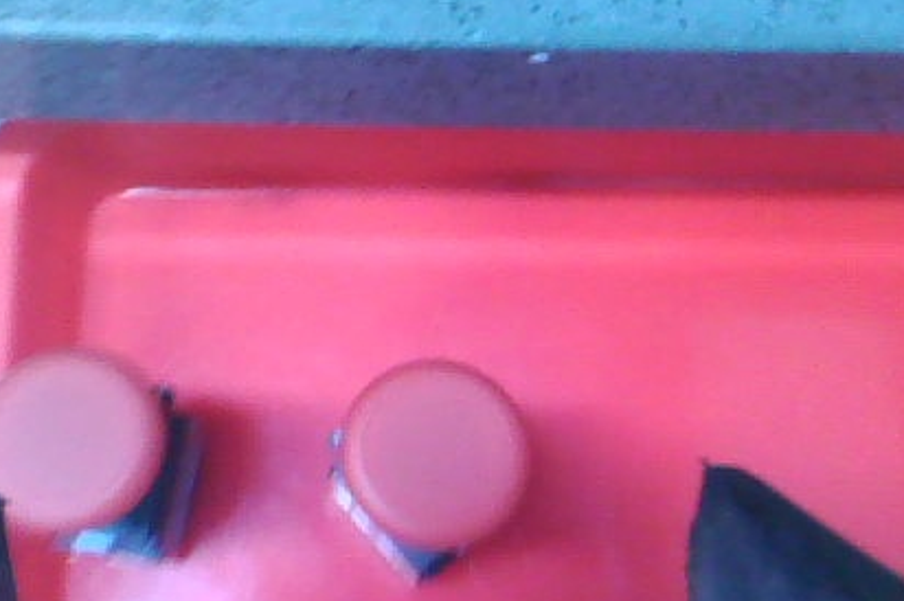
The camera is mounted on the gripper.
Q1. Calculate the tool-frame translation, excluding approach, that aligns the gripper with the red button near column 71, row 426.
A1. 5.7 centimetres left, 3.3 centimetres down

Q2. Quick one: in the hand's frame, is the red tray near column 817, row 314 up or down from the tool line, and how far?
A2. 4.7 centimetres down

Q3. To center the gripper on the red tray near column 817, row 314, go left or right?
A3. right

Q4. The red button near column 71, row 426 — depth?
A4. 21.3 centimetres

